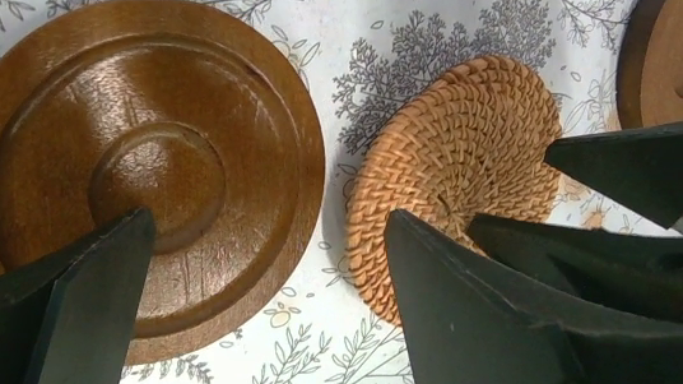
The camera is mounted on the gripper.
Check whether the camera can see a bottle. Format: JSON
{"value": false}
The dark brown coaster at <135, 175> is to the right of the end effector, true? Format: JSON
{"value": false}
